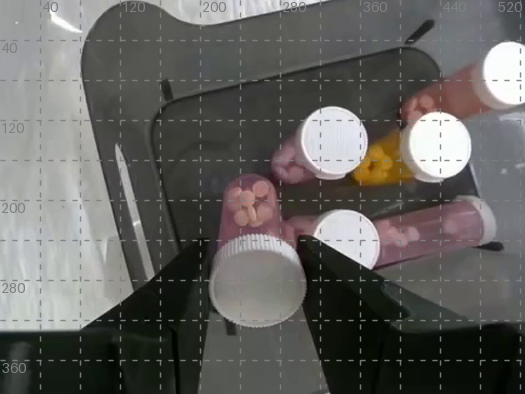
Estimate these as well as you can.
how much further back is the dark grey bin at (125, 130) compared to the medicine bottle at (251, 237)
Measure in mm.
88
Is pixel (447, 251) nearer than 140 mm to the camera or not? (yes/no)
No.
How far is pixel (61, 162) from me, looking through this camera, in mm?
176
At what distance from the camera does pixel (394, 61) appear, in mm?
210
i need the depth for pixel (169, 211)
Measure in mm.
184
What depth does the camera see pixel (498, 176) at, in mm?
218
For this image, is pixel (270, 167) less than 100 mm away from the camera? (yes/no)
No.
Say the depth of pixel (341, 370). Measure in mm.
77
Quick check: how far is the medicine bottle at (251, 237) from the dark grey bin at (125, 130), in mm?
121
